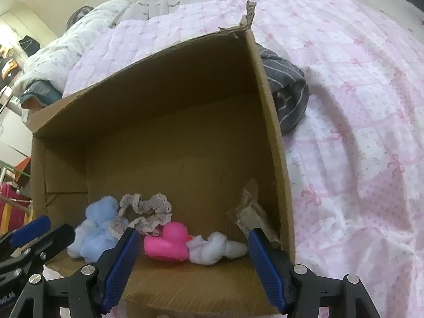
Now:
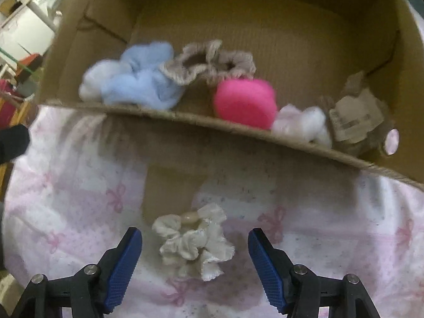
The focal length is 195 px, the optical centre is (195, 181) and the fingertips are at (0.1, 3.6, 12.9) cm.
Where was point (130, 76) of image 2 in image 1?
[93, 240]
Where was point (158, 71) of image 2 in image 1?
[108, 232]
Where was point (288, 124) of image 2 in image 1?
[197, 254]
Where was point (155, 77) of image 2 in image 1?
[107, 238]
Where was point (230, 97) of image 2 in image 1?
[151, 252]
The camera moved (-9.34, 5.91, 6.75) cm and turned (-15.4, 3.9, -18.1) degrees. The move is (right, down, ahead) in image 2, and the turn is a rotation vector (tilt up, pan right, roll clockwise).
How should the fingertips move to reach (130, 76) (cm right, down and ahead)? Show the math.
Same point in image 1: (93, 240)
Lens distortion: too large to triangulate
Estimated depth ≈ 13.2 cm
Right of the camera ≈ -5.2 cm
Down from the camera ≈ -8.4 cm
From the fingertips = (right, down, depth) − fingertips = (-5.2, -8.4, 13.2) − (0.1, 3.6, 12.9) = (-5.3, -12.0, 0.3) cm
Is that point where the fingertips would close? no
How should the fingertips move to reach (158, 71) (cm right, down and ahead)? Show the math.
Same point in image 1: (108, 232)
Lens distortion: too large to triangulate
Estimated depth ≈ 14.1 cm
Right of the camera ≈ -3.1 cm
Down from the camera ≈ -9.2 cm
From the fingertips = (right, down, depth) − fingertips = (-3.1, -9.2, 14.1) − (0.1, 3.6, 12.9) = (-3.2, -12.8, 1.2) cm
Is that point where the fingertips would close? no
